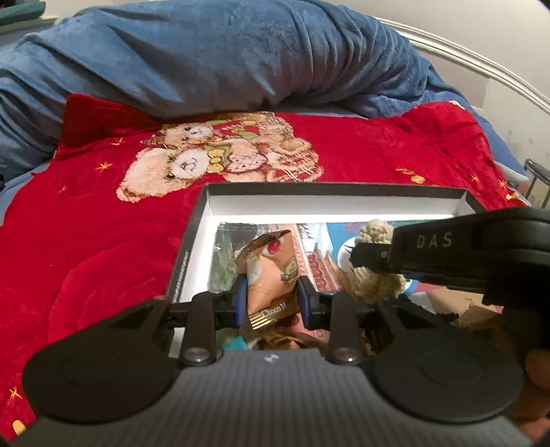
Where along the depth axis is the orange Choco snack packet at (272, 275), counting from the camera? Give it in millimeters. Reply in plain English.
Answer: The orange Choco snack packet at (272, 275) has a depth from the camera of 143mm.
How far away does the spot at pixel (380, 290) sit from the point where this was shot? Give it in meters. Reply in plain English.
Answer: In this image, the depth of the spot at pixel (380, 290) is roughly 0.154m.
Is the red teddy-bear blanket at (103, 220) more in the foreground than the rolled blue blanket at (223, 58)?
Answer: yes
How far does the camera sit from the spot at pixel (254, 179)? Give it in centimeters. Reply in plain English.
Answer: Looking through the camera, the spot at pixel (254, 179) is about 32.3cm away.
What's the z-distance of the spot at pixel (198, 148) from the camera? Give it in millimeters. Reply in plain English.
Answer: The spot at pixel (198, 148) lies at roughly 397mm from the camera.
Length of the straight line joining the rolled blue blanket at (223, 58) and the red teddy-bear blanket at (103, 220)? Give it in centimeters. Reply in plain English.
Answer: Straight-line distance, the rolled blue blanket at (223, 58) to the red teddy-bear blanket at (103, 220): 35.5cm.
